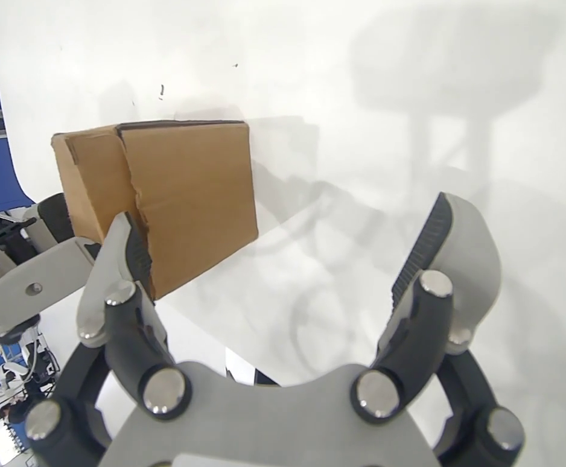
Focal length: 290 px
(1) More than 6.6 centimetres between the camera and the carton at pixel (199,182)?
Solution: yes
(2) In this picture, how far from the camera is the point at (155,189) in centimeters?
Solution: 12.2
(3) What distance separates the point at (180,254) from the camera in centimeters?
Solution: 14.3
(4) From where this photo was taken, how far away is the point at (518,234) in centimeters?
Solution: 12.3
(5) Is the point at (540,241) or is the point at (537,43) the farther one from the camera?
Solution: point at (540,241)
(6) please estimate depth for the point at (305,365)
I need it in centimeters.
Solution: 22.2
